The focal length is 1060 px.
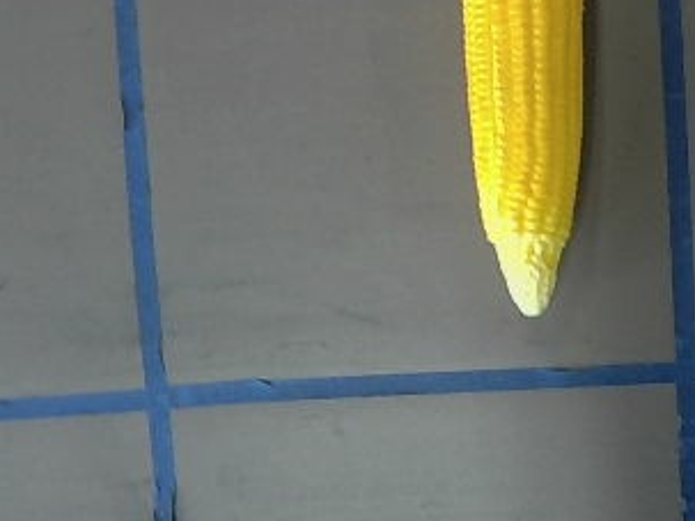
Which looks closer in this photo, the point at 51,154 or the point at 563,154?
the point at 563,154

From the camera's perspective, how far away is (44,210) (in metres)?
0.506

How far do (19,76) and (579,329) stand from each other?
10.87 inches

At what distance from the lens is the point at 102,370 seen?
1.662ft

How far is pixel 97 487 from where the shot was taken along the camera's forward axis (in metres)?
0.511

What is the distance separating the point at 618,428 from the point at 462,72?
0.571 ft

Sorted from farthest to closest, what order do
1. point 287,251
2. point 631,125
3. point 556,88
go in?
point 287,251
point 631,125
point 556,88

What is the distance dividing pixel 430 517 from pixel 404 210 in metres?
0.141

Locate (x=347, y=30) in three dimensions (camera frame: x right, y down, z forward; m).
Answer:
(0.000, -0.102, 0.476)

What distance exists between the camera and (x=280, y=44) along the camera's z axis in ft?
1.581

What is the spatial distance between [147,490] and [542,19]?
0.277 meters

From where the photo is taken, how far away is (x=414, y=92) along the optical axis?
473mm

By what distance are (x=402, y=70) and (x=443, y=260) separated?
0.285ft

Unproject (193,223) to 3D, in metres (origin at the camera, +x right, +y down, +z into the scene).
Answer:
(-0.068, -0.017, 0.494)

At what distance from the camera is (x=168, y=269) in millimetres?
498

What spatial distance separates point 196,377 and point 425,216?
12.8cm

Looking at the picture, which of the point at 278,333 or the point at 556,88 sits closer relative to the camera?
the point at 556,88

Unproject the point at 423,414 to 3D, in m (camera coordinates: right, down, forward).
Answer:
(0.034, 0.070, 0.482)

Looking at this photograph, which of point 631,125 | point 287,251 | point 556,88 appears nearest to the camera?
point 556,88

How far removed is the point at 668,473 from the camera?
0.463m

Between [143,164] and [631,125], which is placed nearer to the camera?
[631,125]

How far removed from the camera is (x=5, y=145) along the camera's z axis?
1.664 feet

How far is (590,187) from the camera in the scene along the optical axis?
462mm
